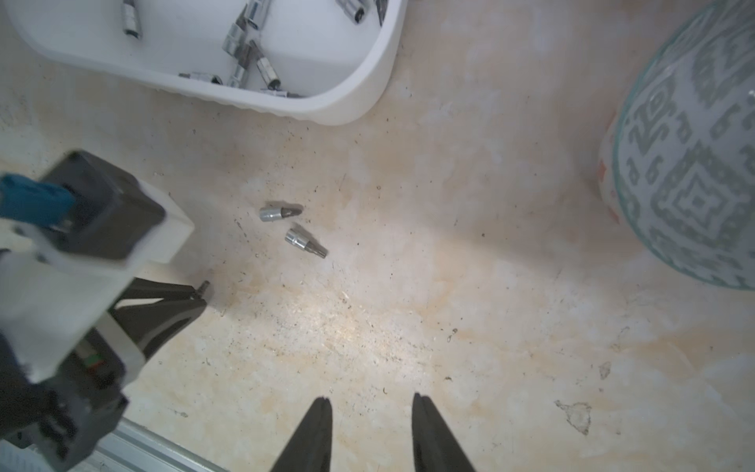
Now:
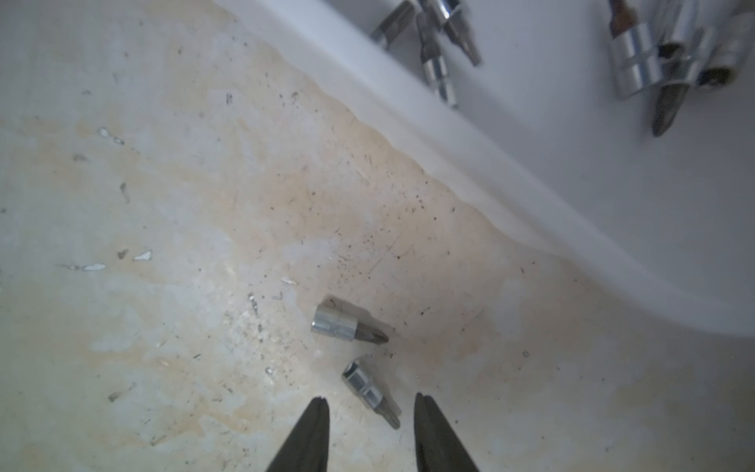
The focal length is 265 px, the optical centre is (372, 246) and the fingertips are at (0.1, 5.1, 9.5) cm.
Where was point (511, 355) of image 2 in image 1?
[371, 192]
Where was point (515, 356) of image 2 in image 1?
[373, 191]
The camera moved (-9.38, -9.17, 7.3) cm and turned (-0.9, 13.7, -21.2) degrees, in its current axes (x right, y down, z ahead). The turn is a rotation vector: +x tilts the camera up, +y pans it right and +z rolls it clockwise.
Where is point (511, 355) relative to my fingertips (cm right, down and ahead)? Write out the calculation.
In image 1: (371, 192)
Lens distortion: small
Without the rotation = (371, 192) rotated by (0.9, -13.7, 21.2) degrees = (329, 178)
Parallax in x = 329 - 511 = -182 px
Pixels from centre = 329 - 372 = -43 px
Depth = (focal length × move right - pixels from centre × move ahead) / parallax = (265 × (-9.38) - (-43) × 7.3) / (-182) = (-2485.7 - (-313.9)) / (-182) = -2171.8 / (-182) = 11.9 cm
Right of the camera ≈ 6.2 cm
Down from the camera ≈ 4.6 cm
From the fingertips = (right, down, depth) - fingertips = (6.2, 4.6, 11.9) - (0.1, 5.1, 9.5) = (6.1, -0.5, 2.4) cm
Between the fingers? no
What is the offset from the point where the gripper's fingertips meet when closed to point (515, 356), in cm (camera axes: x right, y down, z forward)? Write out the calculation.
In image 1: (373, 191)
Lens distortion: small
Without the rotation = (373, 191) rotated by (0.9, -13.7, 21.2) degrees = (331, 178)
Parallax in x = 331 - 515 = -184 px
Pixels from centre = 331 - 372 = -41 px
Depth = (focal length × move right - pixels from centre × move ahead) / parallax = (265 × (-9.38) - (-41) × 7.3) / (-184) = (-2485.7 - (-299.3)) / (-184) = -2186.4 / (-184) = 11.9 cm
Right of the camera ≈ 6.4 cm
Down from the camera ≈ 4.6 cm
From the fingertips = (right, down, depth) - fingertips = (6.4, 4.6, 11.9) - (0.1, 5.1, 9.5) = (6.3, -0.5, 2.4) cm
Between the fingers? no
